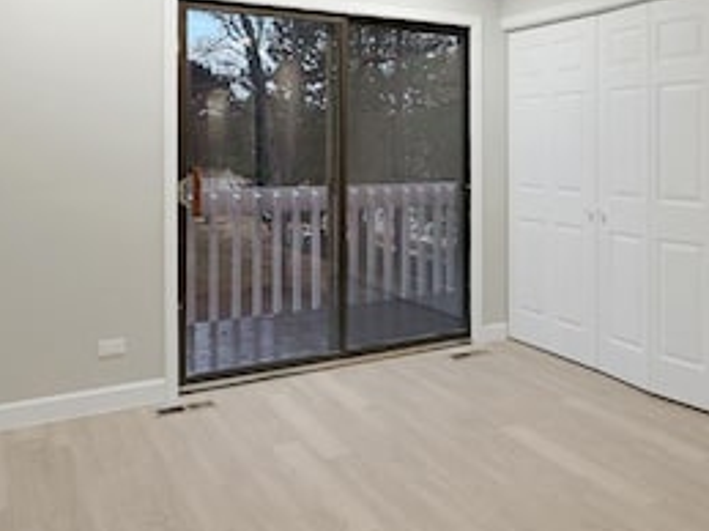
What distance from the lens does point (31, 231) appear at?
4.18m

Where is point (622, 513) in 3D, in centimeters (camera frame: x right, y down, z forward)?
(99, 90, 280)

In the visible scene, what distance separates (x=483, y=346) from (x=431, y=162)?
4.15 feet

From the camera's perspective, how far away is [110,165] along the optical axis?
4258mm

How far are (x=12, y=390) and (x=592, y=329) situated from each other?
297 cm

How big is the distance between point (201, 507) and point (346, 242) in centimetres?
201

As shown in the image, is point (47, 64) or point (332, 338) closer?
point (47, 64)

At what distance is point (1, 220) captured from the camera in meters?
4.13

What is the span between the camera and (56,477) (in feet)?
11.9

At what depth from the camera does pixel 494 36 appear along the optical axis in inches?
196

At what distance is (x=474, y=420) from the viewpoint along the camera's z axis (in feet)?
12.6

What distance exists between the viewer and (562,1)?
14.3 feet

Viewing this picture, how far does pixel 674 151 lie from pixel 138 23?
2.88m

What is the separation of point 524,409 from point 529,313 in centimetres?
122

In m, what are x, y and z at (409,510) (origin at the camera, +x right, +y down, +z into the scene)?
(0.24, 0.89, 3.02)

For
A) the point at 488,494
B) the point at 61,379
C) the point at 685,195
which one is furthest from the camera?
the point at 61,379

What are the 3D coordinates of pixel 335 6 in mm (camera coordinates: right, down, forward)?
(-103, -1555, 4544)

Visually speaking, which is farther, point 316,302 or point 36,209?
point 316,302

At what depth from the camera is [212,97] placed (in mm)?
4509

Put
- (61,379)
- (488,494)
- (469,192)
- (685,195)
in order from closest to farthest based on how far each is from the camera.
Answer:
1. (488,494)
2. (685,195)
3. (61,379)
4. (469,192)

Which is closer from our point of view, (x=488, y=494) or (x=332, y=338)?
(x=488, y=494)

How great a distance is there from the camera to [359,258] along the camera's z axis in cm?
512

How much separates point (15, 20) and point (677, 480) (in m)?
3.68
